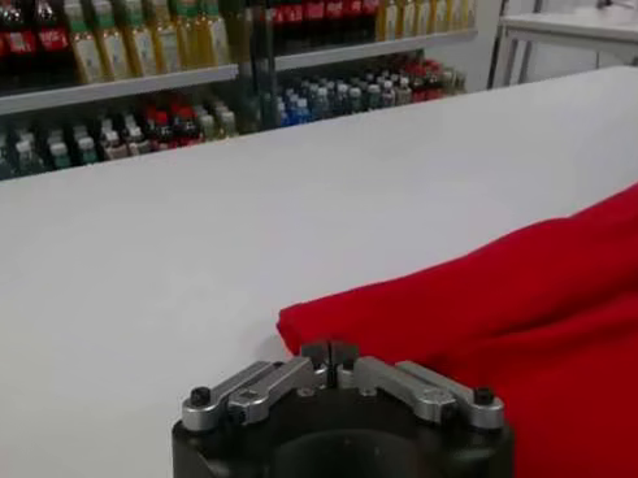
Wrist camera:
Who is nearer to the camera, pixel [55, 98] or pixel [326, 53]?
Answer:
Pixel [55, 98].
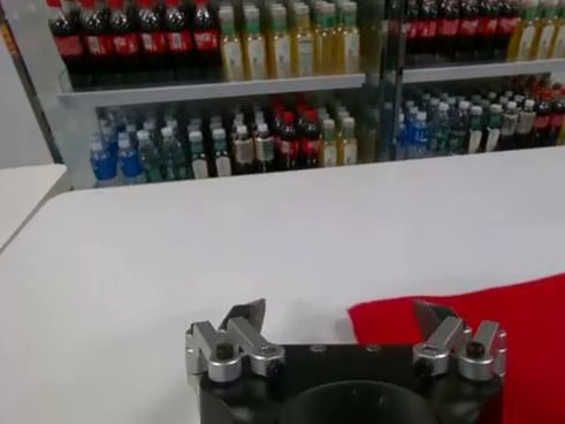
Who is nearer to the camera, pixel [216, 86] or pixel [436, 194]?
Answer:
Pixel [436, 194].
